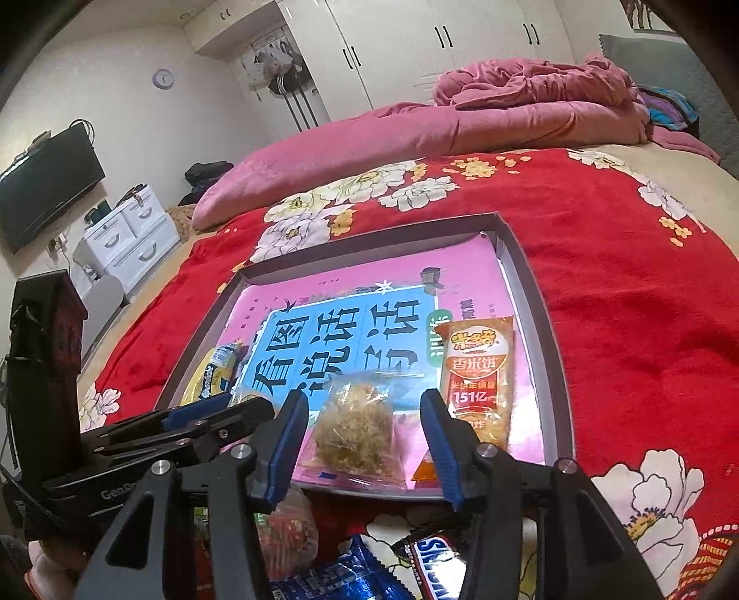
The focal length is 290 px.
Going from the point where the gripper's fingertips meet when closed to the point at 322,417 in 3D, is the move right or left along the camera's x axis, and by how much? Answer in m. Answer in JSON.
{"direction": "left", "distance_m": 0.024}

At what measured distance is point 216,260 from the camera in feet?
1.51

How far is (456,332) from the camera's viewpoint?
160 millimetres

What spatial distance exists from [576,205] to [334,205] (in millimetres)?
358

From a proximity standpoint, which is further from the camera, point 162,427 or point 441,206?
point 441,206

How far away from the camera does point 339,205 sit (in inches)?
16.83

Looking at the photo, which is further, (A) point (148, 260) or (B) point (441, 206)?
(A) point (148, 260)

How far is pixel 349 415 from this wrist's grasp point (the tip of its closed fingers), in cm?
1.5

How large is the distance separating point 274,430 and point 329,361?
12.5 cm

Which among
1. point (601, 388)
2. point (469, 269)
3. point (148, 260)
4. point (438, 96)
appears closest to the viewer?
point (601, 388)

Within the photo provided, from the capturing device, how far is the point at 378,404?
13.4 cm

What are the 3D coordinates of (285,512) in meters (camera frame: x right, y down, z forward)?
(-0.033, 0.077, 0.094)

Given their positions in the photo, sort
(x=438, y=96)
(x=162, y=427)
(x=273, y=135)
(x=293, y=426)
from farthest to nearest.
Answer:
(x=273, y=135), (x=438, y=96), (x=162, y=427), (x=293, y=426)

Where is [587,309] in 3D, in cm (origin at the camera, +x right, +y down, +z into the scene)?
(15.3, -1.0, 15.2)

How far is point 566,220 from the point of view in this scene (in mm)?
212

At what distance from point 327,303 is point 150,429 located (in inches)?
7.36

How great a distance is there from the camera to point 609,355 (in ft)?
0.42

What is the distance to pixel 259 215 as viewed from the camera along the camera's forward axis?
541mm

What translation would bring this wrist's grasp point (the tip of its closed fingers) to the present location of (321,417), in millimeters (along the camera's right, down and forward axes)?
(-25, 13, 14)

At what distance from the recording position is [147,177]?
1393 millimetres

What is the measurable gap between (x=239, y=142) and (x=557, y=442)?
126.91 inches

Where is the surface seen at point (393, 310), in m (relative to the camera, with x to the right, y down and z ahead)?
(0.022, -0.010, 0.226)

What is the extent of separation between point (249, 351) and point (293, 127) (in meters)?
3.40

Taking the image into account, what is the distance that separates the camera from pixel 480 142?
1.524 ft

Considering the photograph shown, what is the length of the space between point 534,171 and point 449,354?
331 mm

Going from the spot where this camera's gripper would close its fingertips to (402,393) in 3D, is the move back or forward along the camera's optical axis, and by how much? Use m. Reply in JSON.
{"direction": "forward", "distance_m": 0.043}

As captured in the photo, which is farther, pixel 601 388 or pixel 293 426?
pixel 601 388
